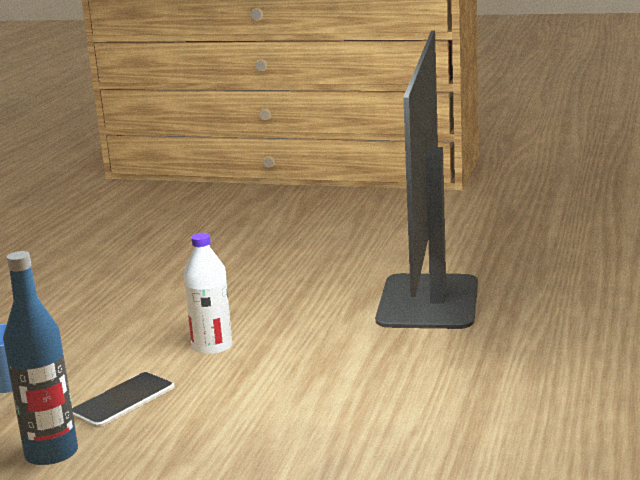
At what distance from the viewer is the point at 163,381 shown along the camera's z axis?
1752mm

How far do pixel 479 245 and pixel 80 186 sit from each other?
42.10 inches

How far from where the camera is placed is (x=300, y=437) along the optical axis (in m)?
1.584

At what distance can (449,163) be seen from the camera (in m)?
2.532

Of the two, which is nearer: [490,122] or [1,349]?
[1,349]

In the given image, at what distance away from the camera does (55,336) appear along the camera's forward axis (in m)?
1.514

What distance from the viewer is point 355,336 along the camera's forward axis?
1.879 m

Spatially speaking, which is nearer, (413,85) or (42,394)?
(42,394)

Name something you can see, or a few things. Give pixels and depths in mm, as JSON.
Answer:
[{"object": "bottle", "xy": [37, 371], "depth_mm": 1506}]

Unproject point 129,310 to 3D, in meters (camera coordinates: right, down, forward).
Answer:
(-0.348, 0.129, 2.038)

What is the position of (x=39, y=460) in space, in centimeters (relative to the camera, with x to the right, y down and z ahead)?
(-39.2, 30.8, 155.5)

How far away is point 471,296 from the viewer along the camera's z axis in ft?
6.490

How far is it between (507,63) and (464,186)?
1.316m

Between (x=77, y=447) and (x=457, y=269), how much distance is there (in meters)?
0.843

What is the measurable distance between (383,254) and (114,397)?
27.76 inches

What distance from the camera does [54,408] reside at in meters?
1.534

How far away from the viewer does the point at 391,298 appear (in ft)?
6.533

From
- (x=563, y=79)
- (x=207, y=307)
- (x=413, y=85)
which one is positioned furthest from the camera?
(x=563, y=79)
